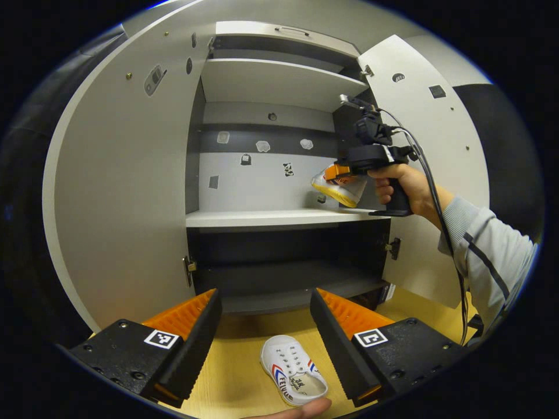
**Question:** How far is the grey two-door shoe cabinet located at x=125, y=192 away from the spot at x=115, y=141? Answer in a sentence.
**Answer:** Measured in 3D, the distance from the grey two-door shoe cabinet located at x=125, y=192 to the spot at x=115, y=141 is 4.6 cm.

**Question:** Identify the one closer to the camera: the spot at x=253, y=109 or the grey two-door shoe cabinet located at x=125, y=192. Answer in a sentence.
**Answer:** In the comparison between the spot at x=253, y=109 and the grey two-door shoe cabinet located at x=125, y=192, the closer to the camera is the grey two-door shoe cabinet located at x=125, y=192.

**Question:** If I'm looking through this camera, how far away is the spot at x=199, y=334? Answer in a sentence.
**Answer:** The estimated depth of the spot at x=199, y=334 from the camera is 7.7 cm.

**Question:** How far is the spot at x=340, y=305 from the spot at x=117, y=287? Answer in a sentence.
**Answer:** A straight line from the spot at x=340, y=305 to the spot at x=117, y=287 would be 16.0 cm long.

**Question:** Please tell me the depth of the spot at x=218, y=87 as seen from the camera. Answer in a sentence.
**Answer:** The image puts the spot at x=218, y=87 at a depth of 43.7 cm.

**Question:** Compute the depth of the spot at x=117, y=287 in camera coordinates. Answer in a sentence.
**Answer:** In this image, the depth of the spot at x=117, y=287 is roughly 7.9 cm.

